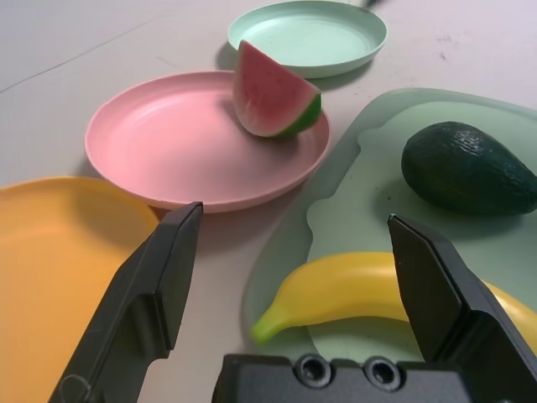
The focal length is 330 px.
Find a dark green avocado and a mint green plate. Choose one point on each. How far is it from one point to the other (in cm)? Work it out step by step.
Dark green avocado: at (457, 168), depth: about 20.5 cm
Mint green plate: at (317, 38), depth: about 43.2 cm
Offset in the image plane: about 20.2 cm
Depth offset = 43.2 - 20.5 = 22.7 cm
Distance = sqrt(offset in the image plane^2 + depth offset^2) = sqrt(20.2^2 + 22.7^2) = 30.4 cm
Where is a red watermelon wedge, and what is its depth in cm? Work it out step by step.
Location: (277, 104)
Edges: (247, 129), (287, 69)
Apparent span = sqrt((287 - 247)^2 + (129 - 69)^2) = 72 px
True span: about 6.0 cm
Depth = focal length * true span / apparent span = 330 * 6.0 / 72 = 27.5 cm
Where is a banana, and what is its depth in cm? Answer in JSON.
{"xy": [334, 287], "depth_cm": 17.5}
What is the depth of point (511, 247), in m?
0.217
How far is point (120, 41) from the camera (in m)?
0.454
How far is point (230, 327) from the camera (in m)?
0.197
